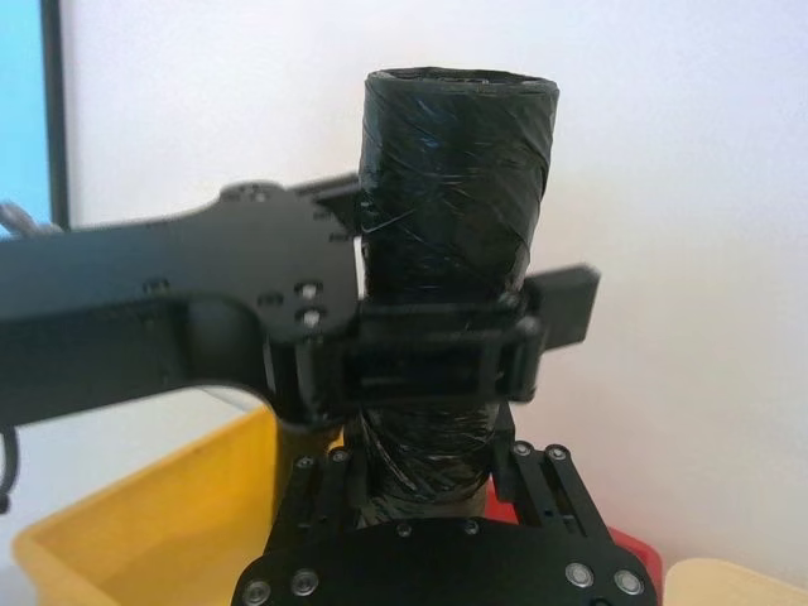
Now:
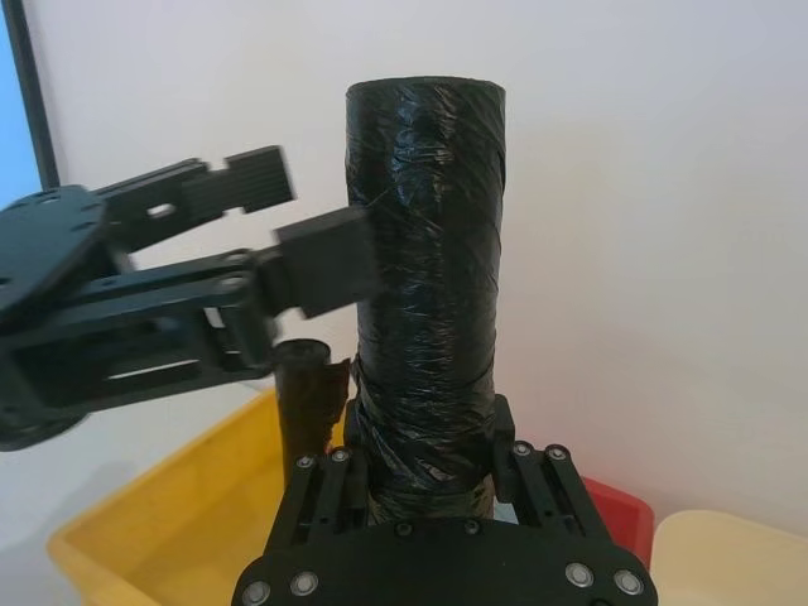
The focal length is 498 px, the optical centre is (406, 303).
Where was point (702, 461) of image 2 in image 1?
[711, 509]
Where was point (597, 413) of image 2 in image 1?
[604, 452]
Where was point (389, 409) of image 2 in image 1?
moved
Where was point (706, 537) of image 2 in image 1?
[718, 589]
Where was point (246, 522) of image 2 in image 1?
[228, 542]
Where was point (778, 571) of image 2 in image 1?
out of view
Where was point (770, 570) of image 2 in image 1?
out of view
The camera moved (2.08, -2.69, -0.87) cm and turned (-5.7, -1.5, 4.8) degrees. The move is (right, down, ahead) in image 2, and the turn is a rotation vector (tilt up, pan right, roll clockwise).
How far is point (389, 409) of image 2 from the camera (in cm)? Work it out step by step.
Same point in image 1: it moved, so can't triangulate
Depth by eye: about 14.7 cm
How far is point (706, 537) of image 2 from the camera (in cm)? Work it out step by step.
Same point in image 1: (718, 589)
Lens distortion: small
Corrected for the turn = (718, 589) rotated by (5.7, 1.5, -4.8) degrees = (741, 505)
Parallax in x = 741 - 706 = 35 px
Pixels from centre = 741 - 406 = 335 px
Depth = (focal length * move right - pixels from centre * move ahead) / parallax = (498 * 2.08 - 335 * (-0.87)) / 35 = (1035.84 - (-291.45)) / 35 = 1327.29 / 35 = 37.9 cm
